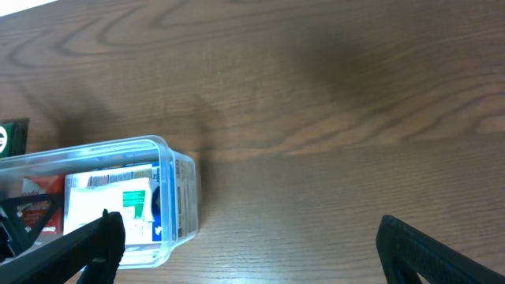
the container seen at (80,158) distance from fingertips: 11.3 inches
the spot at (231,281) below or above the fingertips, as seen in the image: below
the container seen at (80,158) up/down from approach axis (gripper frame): down by 2.9 inches
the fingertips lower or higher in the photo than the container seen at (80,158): lower
